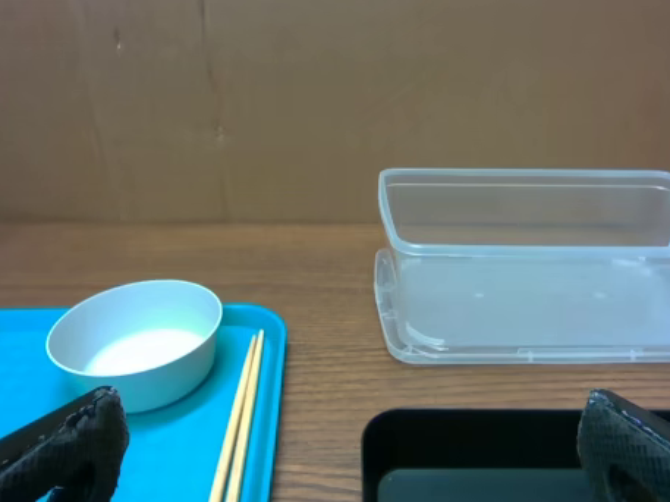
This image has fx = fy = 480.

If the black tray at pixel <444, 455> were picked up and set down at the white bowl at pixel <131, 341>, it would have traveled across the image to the left.
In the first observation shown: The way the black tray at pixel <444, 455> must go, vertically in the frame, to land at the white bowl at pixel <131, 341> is up.
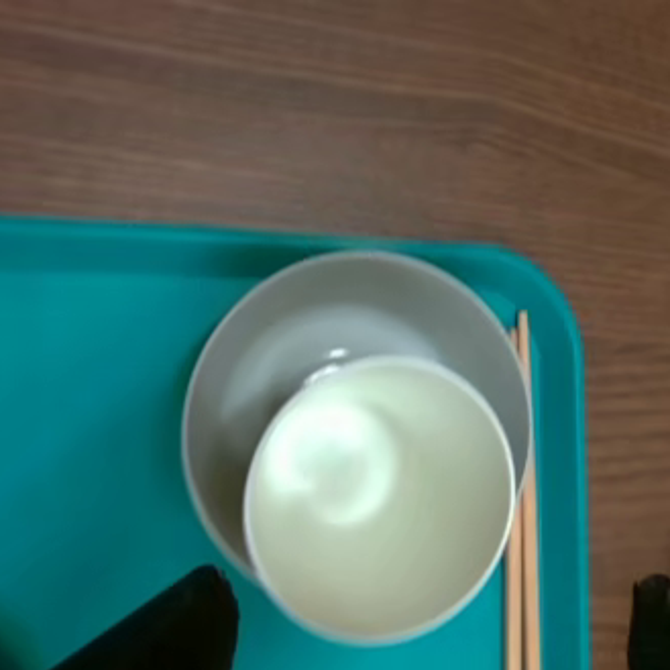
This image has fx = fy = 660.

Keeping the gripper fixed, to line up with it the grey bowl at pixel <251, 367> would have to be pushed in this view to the right.
